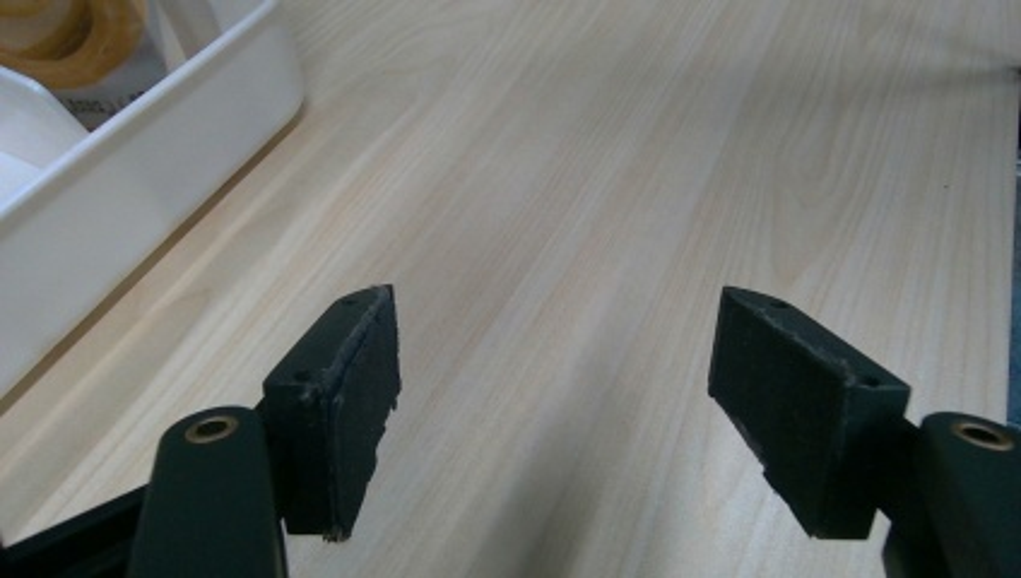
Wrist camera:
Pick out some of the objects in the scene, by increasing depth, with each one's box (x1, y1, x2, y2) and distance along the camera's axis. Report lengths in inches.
1. white plastic bin: [0, 0, 303, 395], 5.6 in
2. brown tape roll: [0, 0, 144, 89], 6.1 in

